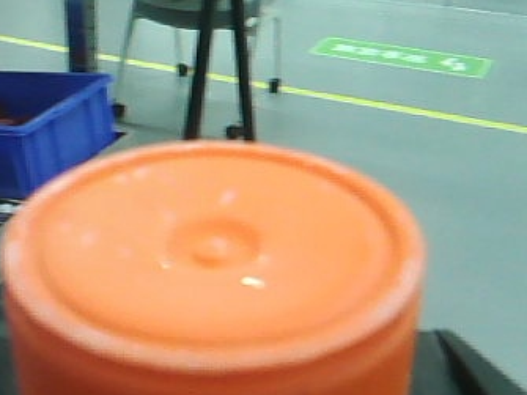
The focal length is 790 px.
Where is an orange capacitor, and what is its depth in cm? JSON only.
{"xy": [213, 342], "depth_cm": 7.4}
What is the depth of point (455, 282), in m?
1.94
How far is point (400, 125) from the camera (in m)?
2.81
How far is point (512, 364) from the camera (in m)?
1.68
